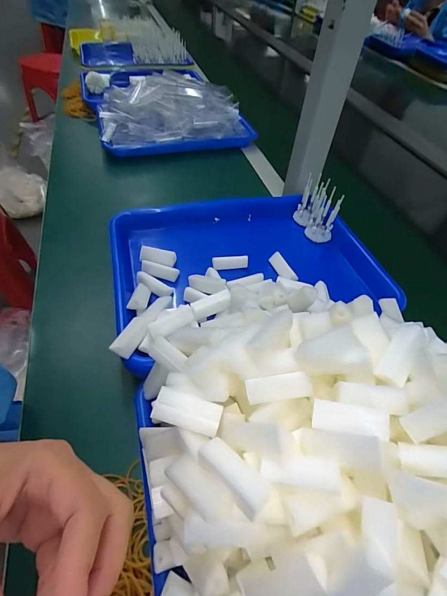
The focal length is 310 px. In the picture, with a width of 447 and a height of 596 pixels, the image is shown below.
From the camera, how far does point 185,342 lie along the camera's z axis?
271mm

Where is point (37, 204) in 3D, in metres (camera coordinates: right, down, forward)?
(-0.974, -0.495, 1.659)

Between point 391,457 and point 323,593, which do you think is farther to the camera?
point 391,457

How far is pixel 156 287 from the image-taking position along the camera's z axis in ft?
1.243

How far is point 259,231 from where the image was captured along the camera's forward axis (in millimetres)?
511

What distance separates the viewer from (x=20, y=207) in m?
1.626

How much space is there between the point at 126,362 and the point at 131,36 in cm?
140.8

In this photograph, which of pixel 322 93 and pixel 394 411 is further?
pixel 322 93

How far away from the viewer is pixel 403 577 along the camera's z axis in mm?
172

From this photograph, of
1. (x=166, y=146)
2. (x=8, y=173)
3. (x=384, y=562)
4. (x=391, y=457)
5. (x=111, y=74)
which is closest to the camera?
(x=384, y=562)

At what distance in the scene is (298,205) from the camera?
494 mm

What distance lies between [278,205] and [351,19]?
9.16 inches

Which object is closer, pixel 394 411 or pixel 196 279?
pixel 394 411

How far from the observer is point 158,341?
0.948 feet

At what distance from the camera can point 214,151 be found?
2.227 ft

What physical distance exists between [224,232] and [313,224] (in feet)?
0.447

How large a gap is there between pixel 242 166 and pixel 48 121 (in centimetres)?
137.4

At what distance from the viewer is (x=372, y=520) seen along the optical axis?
0.169 meters

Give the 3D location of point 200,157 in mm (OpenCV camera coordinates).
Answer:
(-47, -301, 668)

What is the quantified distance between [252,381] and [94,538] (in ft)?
0.393

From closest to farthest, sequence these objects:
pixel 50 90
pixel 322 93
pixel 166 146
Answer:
pixel 322 93 → pixel 166 146 → pixel 50 90

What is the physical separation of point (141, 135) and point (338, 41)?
42.6cm

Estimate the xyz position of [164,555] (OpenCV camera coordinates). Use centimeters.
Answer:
(-4.1, 17.9, 22.3)
